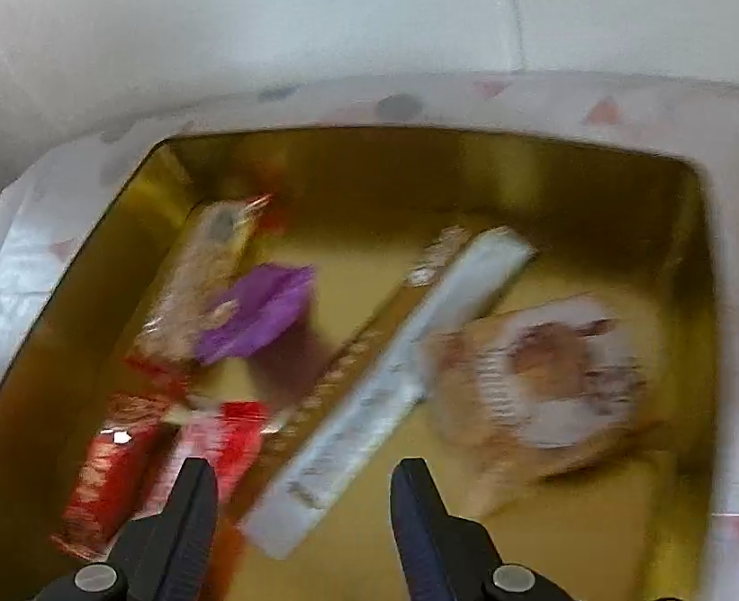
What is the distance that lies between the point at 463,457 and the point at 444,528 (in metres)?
0.109

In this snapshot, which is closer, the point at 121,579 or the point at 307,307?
the point at 121,579

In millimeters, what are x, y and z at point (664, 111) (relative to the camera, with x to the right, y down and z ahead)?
(173, -109, 276)

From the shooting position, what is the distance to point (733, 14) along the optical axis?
237mm

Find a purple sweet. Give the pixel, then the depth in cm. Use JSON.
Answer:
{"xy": [256, 309], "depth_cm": 23.4}

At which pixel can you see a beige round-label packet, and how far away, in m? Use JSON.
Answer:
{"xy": [541, 399], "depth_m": 0.191}

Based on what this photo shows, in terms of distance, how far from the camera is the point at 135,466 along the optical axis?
21.2 cm

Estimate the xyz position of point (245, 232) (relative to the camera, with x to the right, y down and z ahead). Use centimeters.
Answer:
(-6.2, -3.5, 27.3)

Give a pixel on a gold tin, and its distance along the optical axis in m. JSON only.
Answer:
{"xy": [668, 506], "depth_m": 0.164}

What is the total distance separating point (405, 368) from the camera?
218 millimetres

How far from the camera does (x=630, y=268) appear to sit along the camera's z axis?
0.726ft

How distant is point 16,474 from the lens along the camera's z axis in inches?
8.21

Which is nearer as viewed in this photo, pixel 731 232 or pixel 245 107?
pixel 731 232

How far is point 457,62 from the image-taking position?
1.056 feet

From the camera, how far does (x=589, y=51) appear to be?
291 mm

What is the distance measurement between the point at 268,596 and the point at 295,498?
0.133 feet

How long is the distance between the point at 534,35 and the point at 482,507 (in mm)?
260

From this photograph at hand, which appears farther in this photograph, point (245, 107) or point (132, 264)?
point (245, 107)

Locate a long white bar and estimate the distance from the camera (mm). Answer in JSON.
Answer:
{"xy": [388, 379], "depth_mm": 217}

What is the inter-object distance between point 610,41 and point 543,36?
0.042 meters

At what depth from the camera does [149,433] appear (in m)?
0.220
